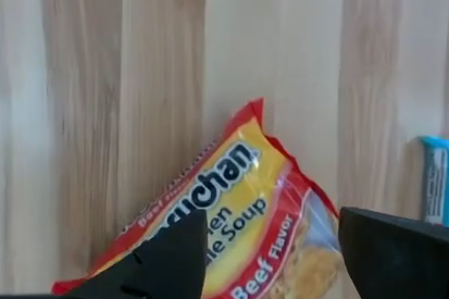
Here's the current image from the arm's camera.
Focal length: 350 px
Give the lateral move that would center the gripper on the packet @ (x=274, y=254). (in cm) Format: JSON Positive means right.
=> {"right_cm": 0.7}
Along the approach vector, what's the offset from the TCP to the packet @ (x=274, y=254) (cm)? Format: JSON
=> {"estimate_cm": 6.1}
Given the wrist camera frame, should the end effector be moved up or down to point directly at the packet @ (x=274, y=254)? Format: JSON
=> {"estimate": "down"}
